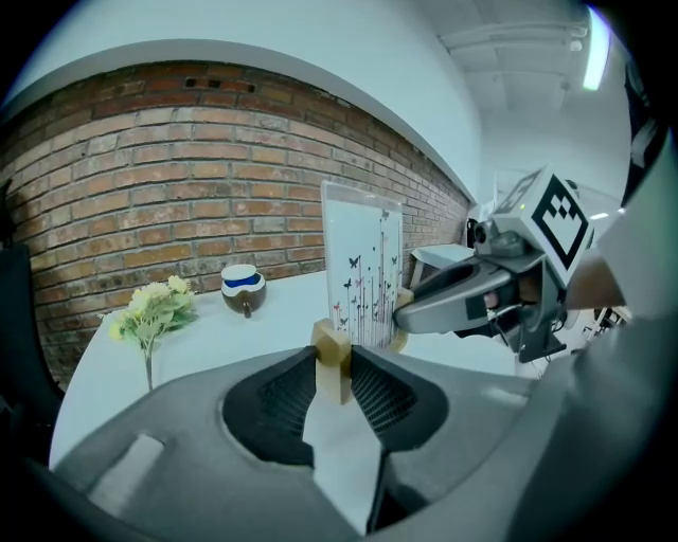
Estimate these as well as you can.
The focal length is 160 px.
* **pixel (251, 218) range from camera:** 46.5 cm
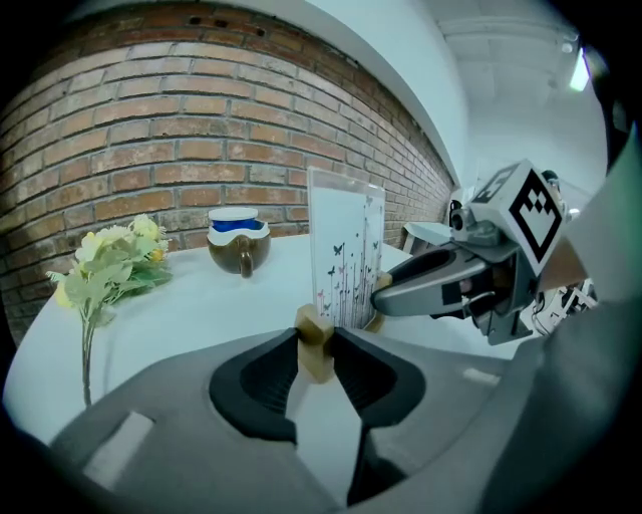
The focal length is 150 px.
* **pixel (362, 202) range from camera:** 10.6 cm
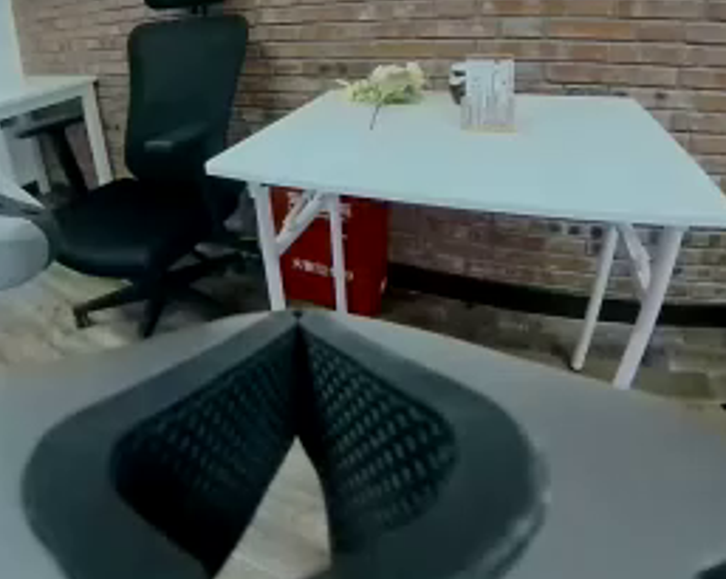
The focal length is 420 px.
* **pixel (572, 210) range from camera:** 51.6 cm
